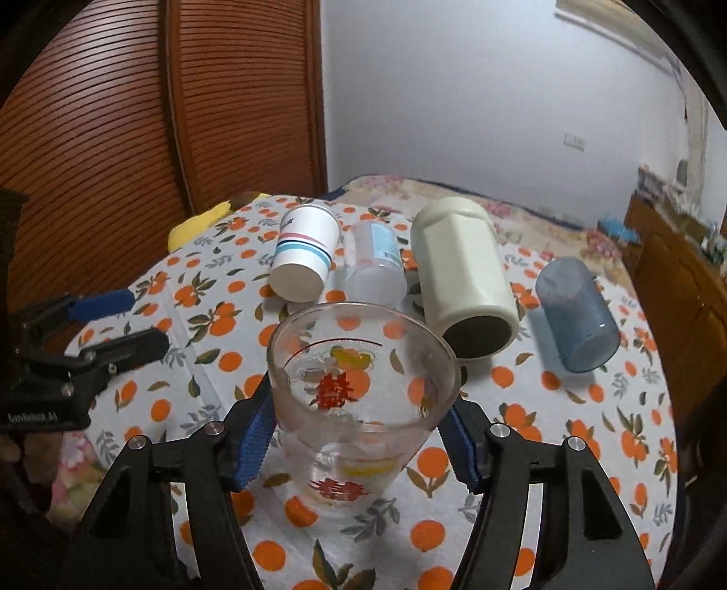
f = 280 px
**Question:** Drag the cloth at (208,296) horizontally toward the nearest side edge of the frame. Which of its sides is at the front, left or right?
**Answer:** left

**Question:** Is `depth(the frosted translucent cup at (346,371)) - depth(the white paper cup at (309,236))` positive or negative?
**Answer:** negative

**Question:** In standard pixel coordinates, does the blue translucent cup at (584,328) have a larger x-coordinate than the white paper cup at (309,236)?
**Answer:** yes

**Question:** If someone looked at this image through the back of the sheet, on which side of the white paper cup at (309,236) would they see the blue translucent cup at (584,328), left or right?
**Answer:** left

**Question:** Using the usual image convention with the origin at the top-left corner, which has a greater row index: the white paper cup at (309,236) or the frosted translucent cup at (346,371)?
**Answer:** the frosted translucent cup

